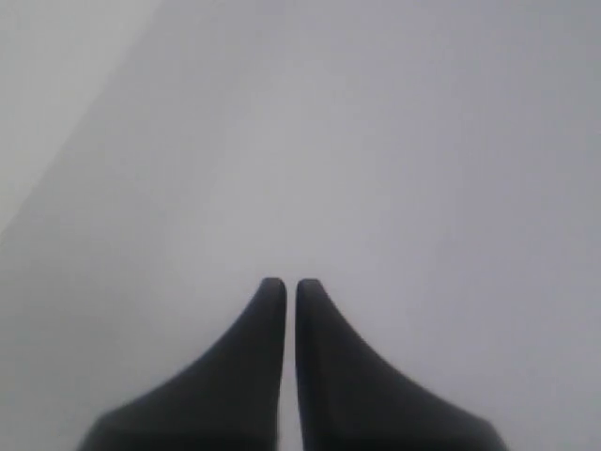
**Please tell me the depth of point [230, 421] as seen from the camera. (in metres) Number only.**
0.056

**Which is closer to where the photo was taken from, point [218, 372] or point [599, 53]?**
point [218, 372]

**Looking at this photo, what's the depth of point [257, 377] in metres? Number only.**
0.068

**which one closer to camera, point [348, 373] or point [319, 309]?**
point [348, 373]

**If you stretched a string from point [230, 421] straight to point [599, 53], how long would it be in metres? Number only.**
0.396

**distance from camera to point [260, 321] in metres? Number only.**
0.090

